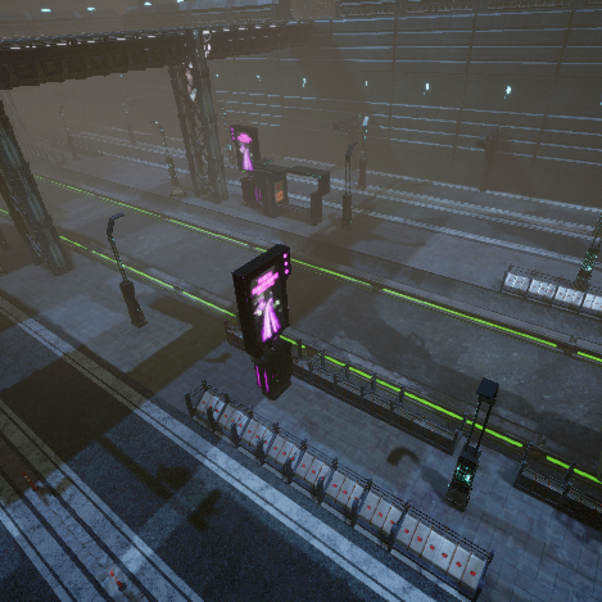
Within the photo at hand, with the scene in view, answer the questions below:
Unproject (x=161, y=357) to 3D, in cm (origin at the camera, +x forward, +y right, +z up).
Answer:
(1889, -639, -260)

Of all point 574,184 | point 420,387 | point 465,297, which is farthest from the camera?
point 574,184

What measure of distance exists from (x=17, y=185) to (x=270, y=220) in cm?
1554

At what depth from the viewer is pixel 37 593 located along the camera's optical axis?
11217 millimetres

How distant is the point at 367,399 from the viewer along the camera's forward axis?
15245 mm

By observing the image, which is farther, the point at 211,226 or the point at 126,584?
the point at 211,226

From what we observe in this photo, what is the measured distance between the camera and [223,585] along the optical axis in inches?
437

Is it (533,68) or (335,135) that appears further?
(335,135)

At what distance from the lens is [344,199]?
27.6 metres

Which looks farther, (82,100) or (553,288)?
(82,100)

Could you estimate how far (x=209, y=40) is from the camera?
93.4 ft

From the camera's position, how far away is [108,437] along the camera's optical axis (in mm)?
15383

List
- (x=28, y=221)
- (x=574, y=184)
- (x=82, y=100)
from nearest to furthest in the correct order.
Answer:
(x=28, y=221) → (x=574, y=184) → (x=82, y=100)

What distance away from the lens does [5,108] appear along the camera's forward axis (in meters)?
49.5

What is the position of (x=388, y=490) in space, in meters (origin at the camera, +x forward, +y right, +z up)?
(13.03, 2.80, -6.07)

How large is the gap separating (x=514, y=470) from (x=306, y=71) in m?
37.4

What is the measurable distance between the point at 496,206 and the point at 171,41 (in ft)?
82.4

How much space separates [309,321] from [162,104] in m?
43.7

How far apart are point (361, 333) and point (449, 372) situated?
479 cm

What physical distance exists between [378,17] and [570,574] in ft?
121

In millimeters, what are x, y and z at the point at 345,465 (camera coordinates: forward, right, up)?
(13866, 1540, -5578)

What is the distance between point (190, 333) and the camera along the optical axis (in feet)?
66.4

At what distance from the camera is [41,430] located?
1580cm
